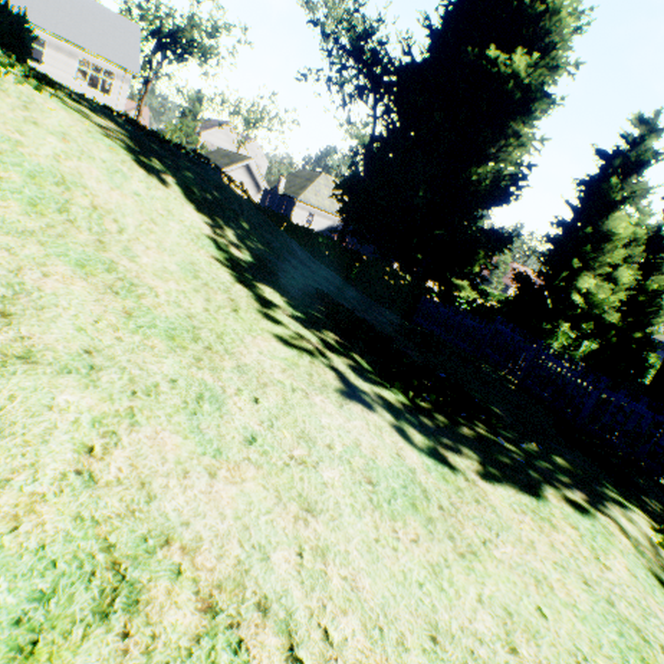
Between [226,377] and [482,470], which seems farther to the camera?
[482,470]

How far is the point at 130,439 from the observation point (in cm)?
205

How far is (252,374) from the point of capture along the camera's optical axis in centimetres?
329

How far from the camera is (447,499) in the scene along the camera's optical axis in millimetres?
3161

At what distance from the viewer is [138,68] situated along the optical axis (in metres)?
39.7

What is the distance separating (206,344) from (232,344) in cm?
28

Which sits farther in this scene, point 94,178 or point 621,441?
point 621,441

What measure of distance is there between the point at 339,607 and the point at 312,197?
6036 cm

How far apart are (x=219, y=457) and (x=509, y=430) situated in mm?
4377

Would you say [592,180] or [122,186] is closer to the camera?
[122,186]

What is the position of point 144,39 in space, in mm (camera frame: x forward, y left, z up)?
(53792, 21811, 33842)

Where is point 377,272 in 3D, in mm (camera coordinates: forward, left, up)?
(25063, -2429, 3197)

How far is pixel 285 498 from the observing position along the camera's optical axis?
2.24 m

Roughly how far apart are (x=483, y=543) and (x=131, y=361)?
239 centimetres

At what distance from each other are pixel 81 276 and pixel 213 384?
128 cm

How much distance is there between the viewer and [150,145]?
26.0 ft

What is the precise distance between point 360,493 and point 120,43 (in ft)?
159

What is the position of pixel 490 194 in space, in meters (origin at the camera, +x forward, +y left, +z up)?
(29.25, -9.94, 8.57)

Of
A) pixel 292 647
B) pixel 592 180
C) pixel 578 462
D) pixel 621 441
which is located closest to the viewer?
pixel 292 647

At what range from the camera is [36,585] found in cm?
134

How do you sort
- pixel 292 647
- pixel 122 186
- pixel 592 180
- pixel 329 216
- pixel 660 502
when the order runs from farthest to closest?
1. pixel 329 216
2. pixel 592 180
3. pixel 660 502
4. pixel 122 186
5. pixel 292 647

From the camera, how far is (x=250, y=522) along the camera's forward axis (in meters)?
1.98

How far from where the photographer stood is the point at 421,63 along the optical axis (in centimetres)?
3106
